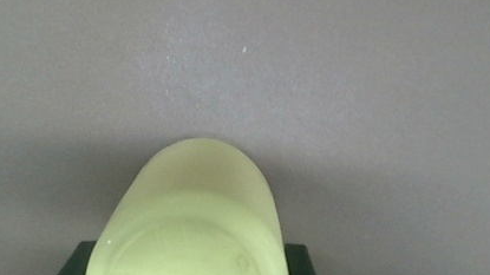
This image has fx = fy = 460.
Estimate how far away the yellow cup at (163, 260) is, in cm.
12.6
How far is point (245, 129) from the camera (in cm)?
20.8
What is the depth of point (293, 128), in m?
0.208
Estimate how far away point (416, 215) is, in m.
0.206
